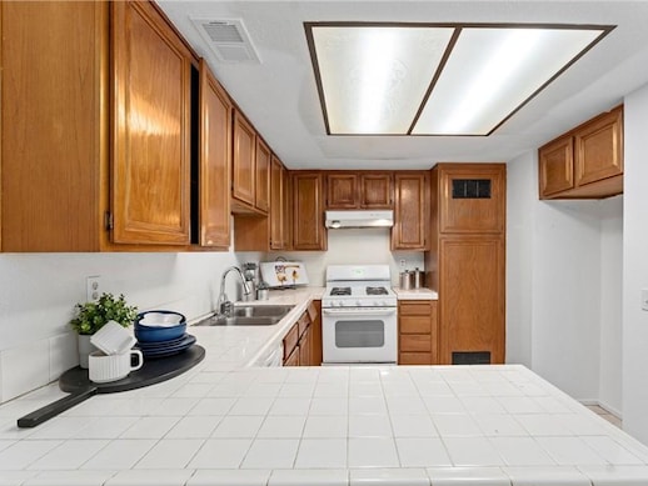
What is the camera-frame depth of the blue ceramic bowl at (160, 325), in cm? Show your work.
Edges: (134, 328), (187, 324)
True span across the view ≈ 21.4 cm
Span in pixels = √((187 − 134)² + (328 − 324)²) = 53 px
Focal length ≈ 340 px
Depth = focal length × true span / span in pixels = 340 × 21.4 / 53 = 137.3 cm
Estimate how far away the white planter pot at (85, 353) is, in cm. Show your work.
Edges: (85, 334), (87, 369)
True span across the view ≈ 12.0 cm
Span in pixels = √((87 − 85)² + (369 − 334)²) = 35 px
Depth = focal length × true span / span in pixels = 340 × 12.0 / 35 = 116.6 cm
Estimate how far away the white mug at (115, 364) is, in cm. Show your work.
Edges: (88, 368), (143, 363)
True span across the view ≈ 17.4 cm
Span in pixels = √((143 − 88)² + (368 − 363)²) = 55 px
Depth = focal length × true span / span in pixels = 340 × 17.4 / 55 = 107.6 cm
